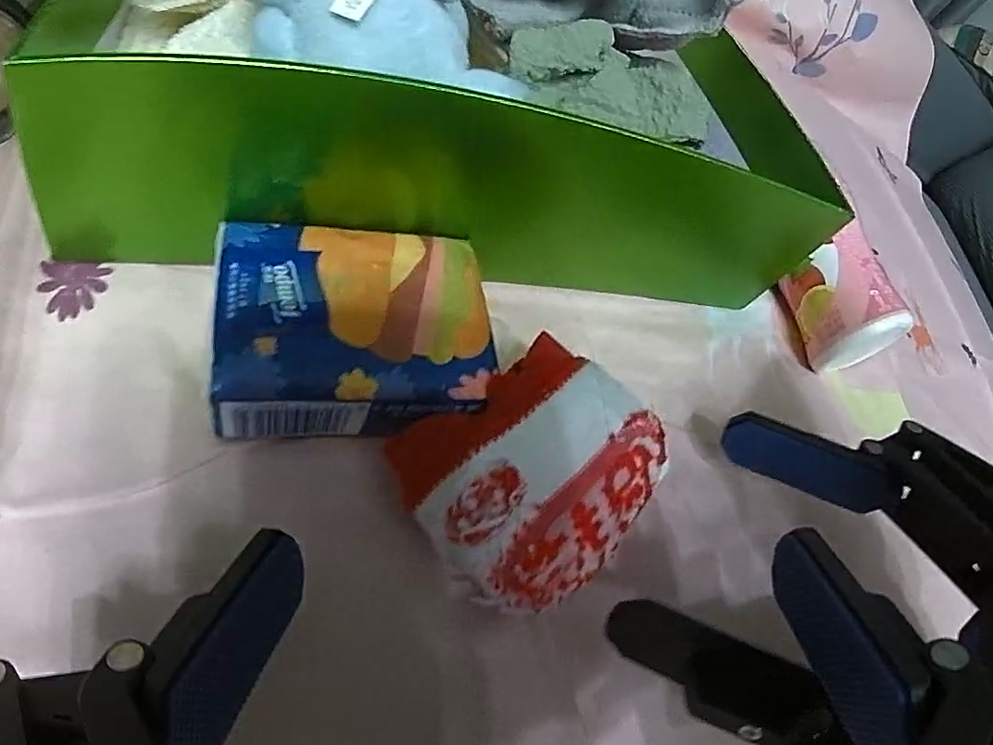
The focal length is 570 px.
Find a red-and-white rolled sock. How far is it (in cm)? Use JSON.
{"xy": [545, 500], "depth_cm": 11.4}
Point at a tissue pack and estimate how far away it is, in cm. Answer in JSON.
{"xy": [350, 343], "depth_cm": 12.2}
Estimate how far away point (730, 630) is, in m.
0.157
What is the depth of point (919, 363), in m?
0.321
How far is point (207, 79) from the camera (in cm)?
8.7
